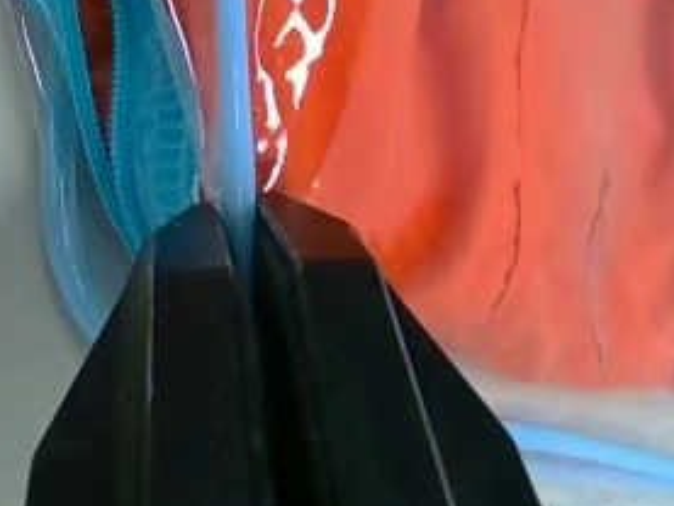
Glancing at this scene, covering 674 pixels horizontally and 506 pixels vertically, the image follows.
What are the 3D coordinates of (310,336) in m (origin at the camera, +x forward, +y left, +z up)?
(0.071, 0.002, -0.006)

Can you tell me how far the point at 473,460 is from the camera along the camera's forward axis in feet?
0.218

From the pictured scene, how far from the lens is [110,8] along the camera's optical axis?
10.5cm

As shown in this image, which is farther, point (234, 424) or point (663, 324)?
point (663, 324)

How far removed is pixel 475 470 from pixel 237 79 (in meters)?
0.045

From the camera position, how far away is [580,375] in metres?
0.155

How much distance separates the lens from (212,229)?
0.271 ft

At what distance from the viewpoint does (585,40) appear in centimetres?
16.2

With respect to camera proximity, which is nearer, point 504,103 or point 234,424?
point 234,424

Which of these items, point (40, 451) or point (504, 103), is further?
point (504, 103)

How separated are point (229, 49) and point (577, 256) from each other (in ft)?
0.258

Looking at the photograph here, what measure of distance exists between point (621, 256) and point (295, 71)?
71 mm

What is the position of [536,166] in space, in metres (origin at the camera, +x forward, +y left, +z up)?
(0.148, -0.029, 0.013)

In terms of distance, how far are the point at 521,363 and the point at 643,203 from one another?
4.1 cm

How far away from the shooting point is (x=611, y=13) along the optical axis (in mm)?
169

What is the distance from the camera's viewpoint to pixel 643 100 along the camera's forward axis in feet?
0.564

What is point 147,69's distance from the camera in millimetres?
98

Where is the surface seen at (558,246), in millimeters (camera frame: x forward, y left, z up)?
(151, -32, 1)

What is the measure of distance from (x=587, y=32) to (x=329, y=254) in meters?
0.101

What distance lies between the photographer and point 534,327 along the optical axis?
146 mm

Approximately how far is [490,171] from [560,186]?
0.69 inches
